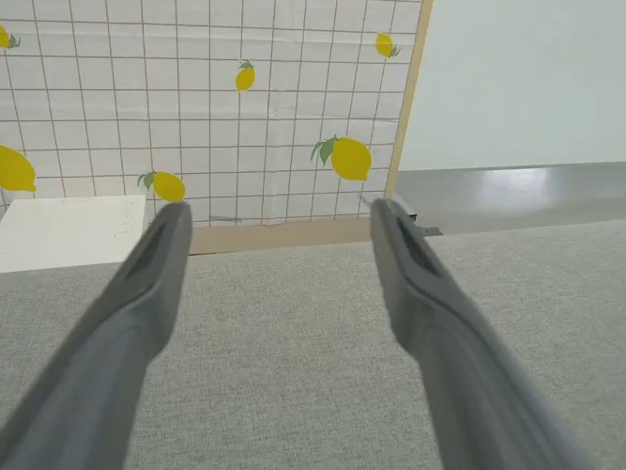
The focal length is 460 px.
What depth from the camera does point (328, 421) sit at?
0.707 ft

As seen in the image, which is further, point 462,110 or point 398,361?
point 462,110

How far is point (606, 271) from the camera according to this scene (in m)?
0.354

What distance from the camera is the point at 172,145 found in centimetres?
73.2

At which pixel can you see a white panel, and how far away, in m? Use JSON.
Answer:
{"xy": [604, 13], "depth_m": 1.030}

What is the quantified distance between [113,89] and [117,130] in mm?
67

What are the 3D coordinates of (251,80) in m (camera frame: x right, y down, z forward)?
(-0.098, -0.249, 0.708)

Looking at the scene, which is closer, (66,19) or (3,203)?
(66,19)

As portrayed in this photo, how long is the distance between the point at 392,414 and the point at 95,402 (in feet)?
0.596

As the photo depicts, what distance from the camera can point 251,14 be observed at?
651mm

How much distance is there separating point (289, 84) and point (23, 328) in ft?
1.918

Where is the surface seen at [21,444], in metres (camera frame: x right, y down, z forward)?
(-0.036, 0.026, 0.056)

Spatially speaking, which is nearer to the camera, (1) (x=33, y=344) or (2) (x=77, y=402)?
(2) (x=77, y=402)

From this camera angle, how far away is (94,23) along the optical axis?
1.946ft

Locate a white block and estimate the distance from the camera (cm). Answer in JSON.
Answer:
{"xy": [61, 236], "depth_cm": 64.9}

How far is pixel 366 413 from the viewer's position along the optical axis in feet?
0.730

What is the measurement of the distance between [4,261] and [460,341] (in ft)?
2.216

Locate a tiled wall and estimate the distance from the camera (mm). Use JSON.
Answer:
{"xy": [41, 49], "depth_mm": 591}

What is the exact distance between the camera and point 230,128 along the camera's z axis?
74.3cm

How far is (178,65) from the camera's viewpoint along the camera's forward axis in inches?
26.04
